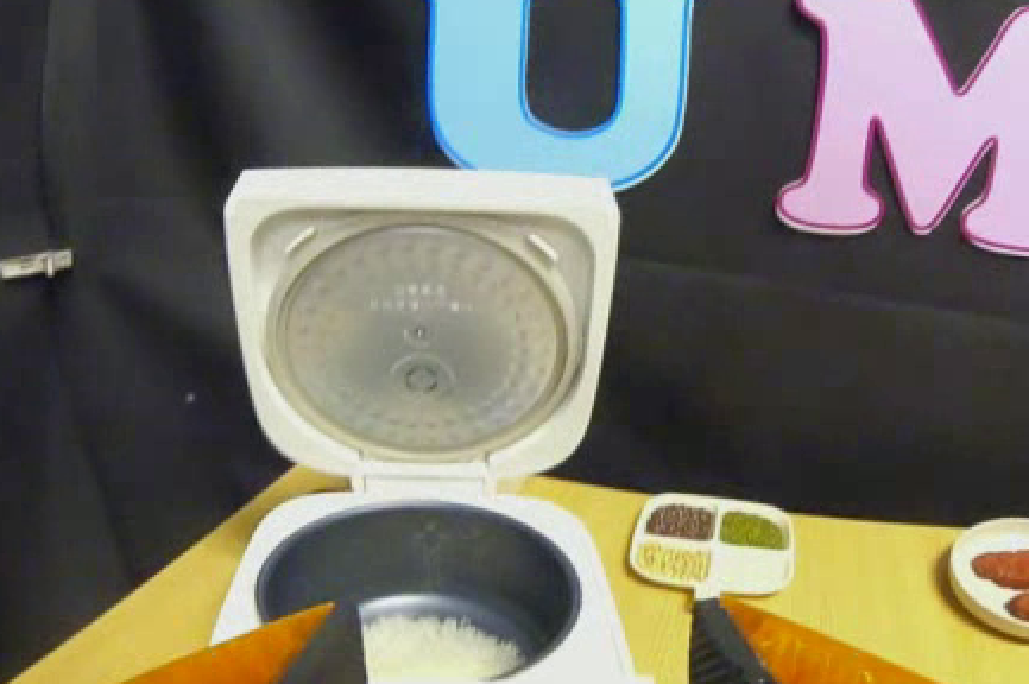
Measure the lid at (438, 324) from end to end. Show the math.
True size: about 24.0 cm
Endpoints: (236, 321), (605, 327)
Size in pixels = sqrt((605 - 236)^2 + (327 - 321)^2) = 369 px
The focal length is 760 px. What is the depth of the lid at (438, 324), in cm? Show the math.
Distance = focal length * true size / size in pixels = 760 * 24.0 / 369 = 49.4 cm
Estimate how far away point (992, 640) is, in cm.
51.1
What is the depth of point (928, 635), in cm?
52.1
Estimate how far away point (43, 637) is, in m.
0.846
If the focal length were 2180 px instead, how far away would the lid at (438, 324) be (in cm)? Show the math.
Distance = focal length * true size / size in pixels = 2180 * 24.0 / 369 = 141.8 cm
